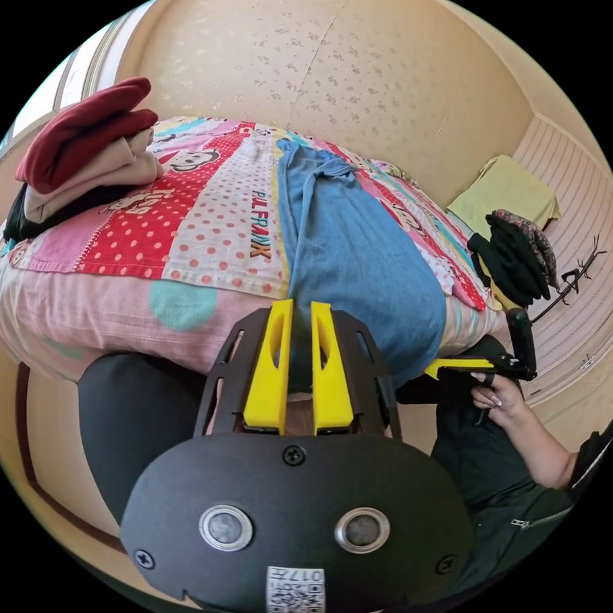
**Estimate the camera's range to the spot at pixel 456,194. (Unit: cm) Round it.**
Estimated at 196 centimetres.

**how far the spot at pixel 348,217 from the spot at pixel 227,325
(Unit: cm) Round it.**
Around 35 centimetres.

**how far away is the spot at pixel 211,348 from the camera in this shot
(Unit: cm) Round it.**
Its depth is about 19 centimetres.

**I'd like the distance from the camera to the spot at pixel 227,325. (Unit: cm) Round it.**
That's 20 centimetres.

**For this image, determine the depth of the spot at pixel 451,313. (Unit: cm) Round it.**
36 centimetres from the camera.

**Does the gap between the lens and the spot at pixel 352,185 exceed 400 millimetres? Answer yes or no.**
yes

